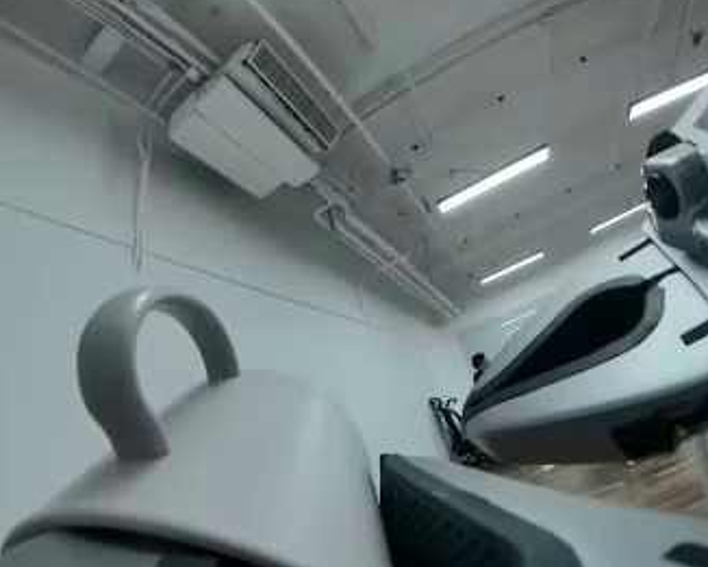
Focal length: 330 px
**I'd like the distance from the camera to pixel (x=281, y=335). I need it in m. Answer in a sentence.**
The depth of pixel (x=281, y=335) is 2.30m.

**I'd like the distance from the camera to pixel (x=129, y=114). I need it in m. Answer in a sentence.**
The range from the camera to pixel (x=129, y=114) is 1.98m.

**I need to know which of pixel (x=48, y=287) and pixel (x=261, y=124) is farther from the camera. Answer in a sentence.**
Comparing pixel (x=48, y=287) with pixel (x=261, y=124), the object at greater depth is pixel (x=261, y=124).

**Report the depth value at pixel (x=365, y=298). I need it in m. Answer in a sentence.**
The camera is separated from pixel (x=365, y=298) by 4.03m.

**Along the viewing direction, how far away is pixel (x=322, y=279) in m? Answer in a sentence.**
Along the camera's viewing axis, pixel (x=322, y=279) is 3.32m out.

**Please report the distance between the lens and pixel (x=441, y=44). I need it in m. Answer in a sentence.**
The camera sees pixel (x=441, y=44) at a depth of 2.22m.

